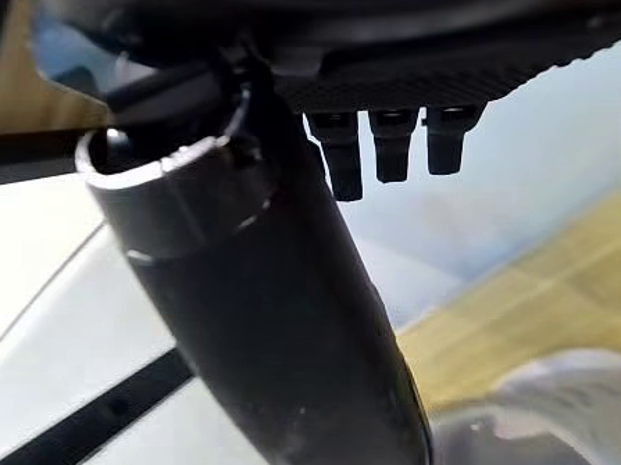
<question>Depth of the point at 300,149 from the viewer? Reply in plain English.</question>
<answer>The distance between the camera and the point at 300,149 comes out to 2.5 in.</answer>
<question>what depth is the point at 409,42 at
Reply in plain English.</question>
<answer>Measured from the camera, the point at 409,42 is 2.0 in away.</answer>
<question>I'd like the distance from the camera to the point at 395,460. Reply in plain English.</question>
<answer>The range from the camera to the point at 395,460 is 3.7 in.</answer>
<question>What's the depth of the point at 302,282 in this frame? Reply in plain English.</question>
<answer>The camera is separated from the point at 302,282 by 2.6 in.</answer>
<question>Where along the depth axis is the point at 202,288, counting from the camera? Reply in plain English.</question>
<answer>The range from the camera to the point at 202,288 is 2.5 in.</answer>
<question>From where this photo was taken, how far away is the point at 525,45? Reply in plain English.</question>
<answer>In camera coordinates, the point at 525,45 has a depth of 1.9 in.</answer>
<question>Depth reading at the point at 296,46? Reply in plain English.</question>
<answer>The scene depth at the point at 296,46 is 2.0 in.</answer>
